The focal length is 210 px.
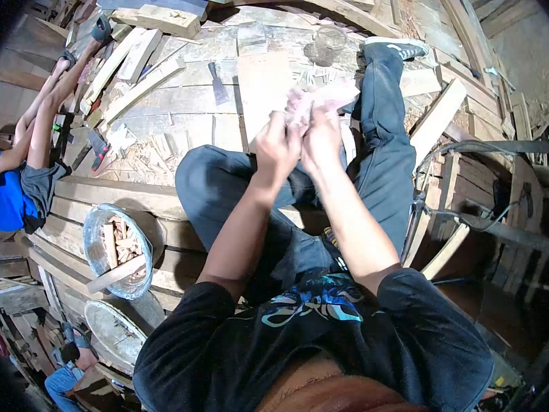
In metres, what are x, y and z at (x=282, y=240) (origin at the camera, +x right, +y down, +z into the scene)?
(0.016, 0.073, 0.445)

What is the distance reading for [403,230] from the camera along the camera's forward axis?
17.99 inches

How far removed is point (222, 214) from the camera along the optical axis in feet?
1.380

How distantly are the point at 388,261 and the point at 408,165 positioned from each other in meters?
0.275

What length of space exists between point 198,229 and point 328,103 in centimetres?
36.0

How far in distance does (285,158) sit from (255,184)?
0.072m

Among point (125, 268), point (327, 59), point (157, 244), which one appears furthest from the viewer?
point (327, 59)

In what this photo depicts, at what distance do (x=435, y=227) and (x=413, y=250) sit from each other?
132 millimetres

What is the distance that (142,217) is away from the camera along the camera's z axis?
517 millimetres

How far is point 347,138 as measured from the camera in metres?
0.555

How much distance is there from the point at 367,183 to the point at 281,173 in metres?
0.247

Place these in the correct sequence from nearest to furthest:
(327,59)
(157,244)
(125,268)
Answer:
(125,268) → (157,244) → (327,59)

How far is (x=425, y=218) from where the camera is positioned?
66.9cm

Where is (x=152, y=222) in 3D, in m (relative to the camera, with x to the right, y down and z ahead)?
(-0.356, 0.049, 0.537)

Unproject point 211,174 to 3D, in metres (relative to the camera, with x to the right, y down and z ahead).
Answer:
(-0.125, -0.063, 0.402)

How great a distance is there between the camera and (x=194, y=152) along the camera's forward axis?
394mm

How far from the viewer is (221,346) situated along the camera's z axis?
20.0cm

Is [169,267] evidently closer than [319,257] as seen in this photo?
No

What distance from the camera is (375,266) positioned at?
12.71 inches

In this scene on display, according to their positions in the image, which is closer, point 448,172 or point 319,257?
point 319,257

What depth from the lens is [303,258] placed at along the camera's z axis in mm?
432

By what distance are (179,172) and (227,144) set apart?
0.285m

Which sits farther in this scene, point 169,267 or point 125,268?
point 169,267
